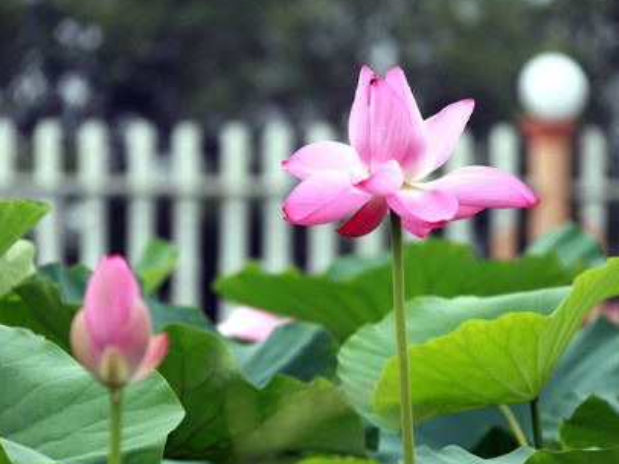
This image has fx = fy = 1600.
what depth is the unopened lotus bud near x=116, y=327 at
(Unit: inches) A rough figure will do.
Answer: 63
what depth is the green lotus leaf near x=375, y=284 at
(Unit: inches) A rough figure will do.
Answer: 85
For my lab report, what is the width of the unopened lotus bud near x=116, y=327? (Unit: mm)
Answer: 81
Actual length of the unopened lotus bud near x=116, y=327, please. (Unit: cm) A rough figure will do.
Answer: 13
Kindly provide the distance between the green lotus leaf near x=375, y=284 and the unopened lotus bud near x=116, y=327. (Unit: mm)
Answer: 616
